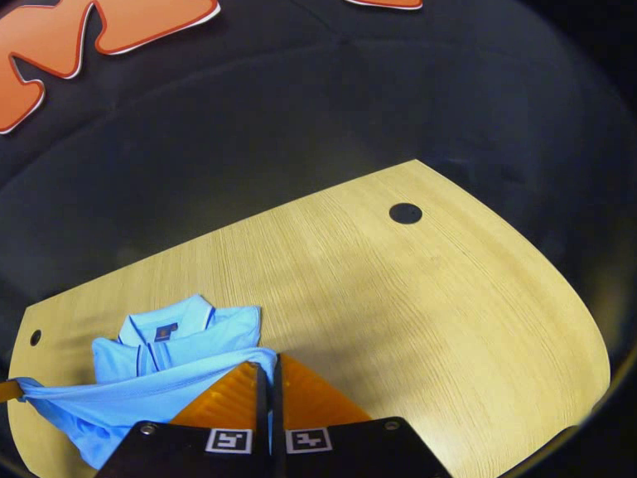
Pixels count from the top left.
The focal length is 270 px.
Tell me the distance from the viewpoint to pixel (225, 330).
(A) 0.14m
(B) 0.29m
(B) 0.29m
Pixel (133, 151) — depth?
(A) 0.27m
(B) 0.19m
(A) 0.27m
Could you work out the distance between pixel (325, 215) and pixel (55, 129)?
(A) 0.16m
(B) 0.26m
(C) 0.44m
(D) 0.74m
(C) 0.44m
Can you tell how far pixel (311, 111) is from the camera?
(A) 0.17m
(B) 0.05m
(C) 0.34m
(D) 0.09m
(C) 0.34m
